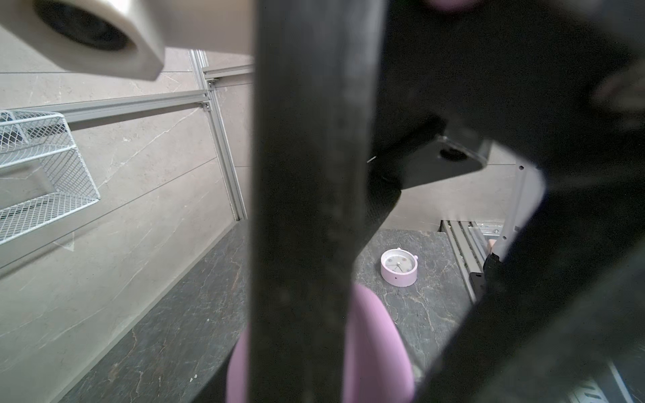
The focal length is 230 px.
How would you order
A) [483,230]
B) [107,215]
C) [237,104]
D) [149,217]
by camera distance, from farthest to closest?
1. [237,104]
2. [483,230]
3. [149,217]
4. [107,215]

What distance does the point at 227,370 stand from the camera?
0.070m

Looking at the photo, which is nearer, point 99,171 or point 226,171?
point 99,171

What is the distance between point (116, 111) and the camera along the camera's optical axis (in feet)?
1.549

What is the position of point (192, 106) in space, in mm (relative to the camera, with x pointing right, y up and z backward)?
(-399, 246, -691)

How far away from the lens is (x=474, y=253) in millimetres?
587

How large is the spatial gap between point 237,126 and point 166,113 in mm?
210

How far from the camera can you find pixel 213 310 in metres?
0.509

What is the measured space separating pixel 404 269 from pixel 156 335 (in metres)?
0.556

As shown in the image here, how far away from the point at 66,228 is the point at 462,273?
824 mm

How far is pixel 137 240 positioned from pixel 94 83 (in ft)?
1.058

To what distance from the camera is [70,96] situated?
16.43 inches

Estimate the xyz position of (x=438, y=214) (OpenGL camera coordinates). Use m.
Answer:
(0.375, -0.066, -0.727)

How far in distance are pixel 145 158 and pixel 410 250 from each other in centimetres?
71.9

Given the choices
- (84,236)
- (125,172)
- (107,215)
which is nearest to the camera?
(84,236)

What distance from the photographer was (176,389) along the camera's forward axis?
37.9 centimetres

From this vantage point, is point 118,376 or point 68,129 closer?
point 68,129

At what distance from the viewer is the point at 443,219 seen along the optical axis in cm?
72.9

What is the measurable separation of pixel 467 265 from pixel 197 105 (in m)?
0.878

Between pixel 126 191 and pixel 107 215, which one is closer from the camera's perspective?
pixel 107 215

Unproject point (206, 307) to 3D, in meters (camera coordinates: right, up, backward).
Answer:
(-0.266, -0.248, -0.518)

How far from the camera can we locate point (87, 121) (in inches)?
17.45

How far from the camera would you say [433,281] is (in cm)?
52.1
